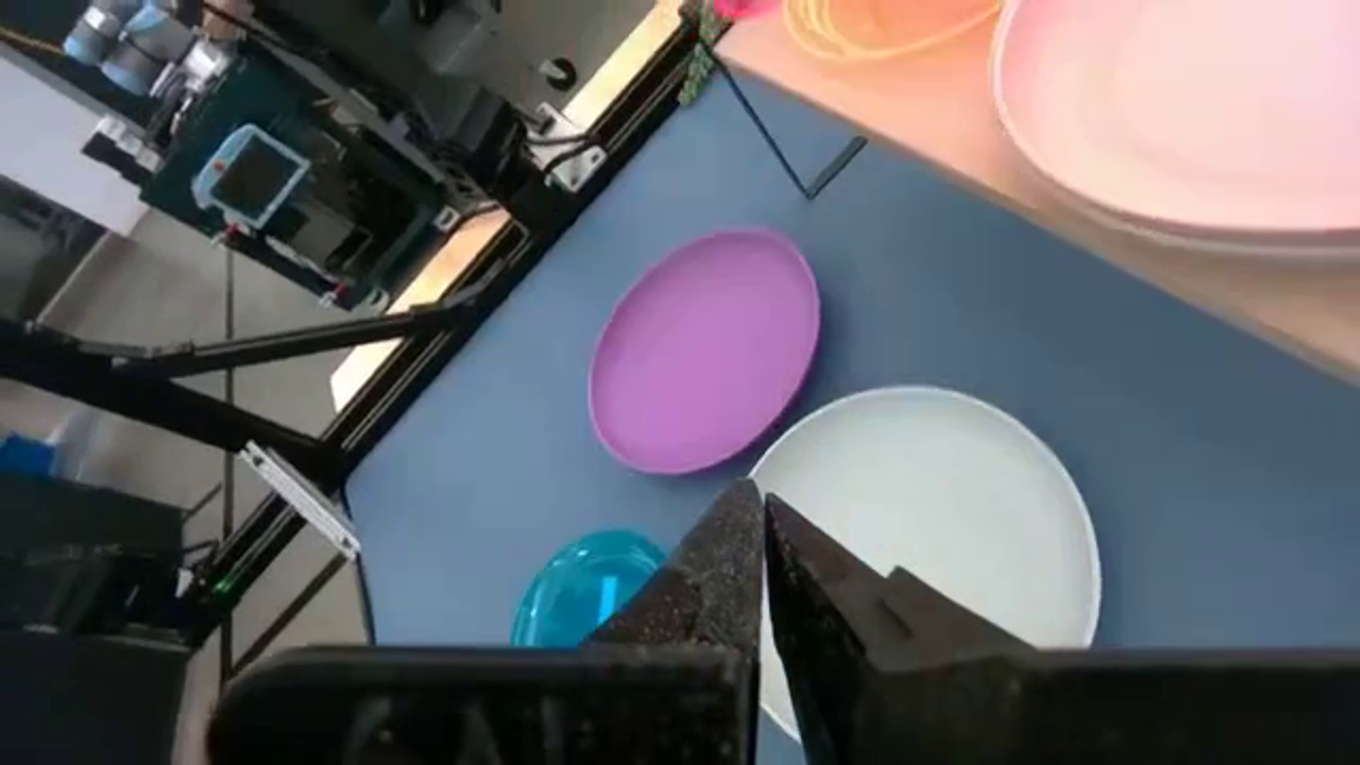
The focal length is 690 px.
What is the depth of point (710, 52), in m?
0.468
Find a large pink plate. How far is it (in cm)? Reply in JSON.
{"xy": [1178, 103], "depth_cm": 24.1}
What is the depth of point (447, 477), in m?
0.641
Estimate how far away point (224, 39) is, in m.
2.210
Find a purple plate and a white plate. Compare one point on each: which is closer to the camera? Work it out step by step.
Purple plate: pixel (702, 362), depth ~ 50.9 cm
White plate: pixel (908, 466), depth ~ 38.9 cm
Compare the depths: 38.9 < 50.9
Closer to the camera: white plate
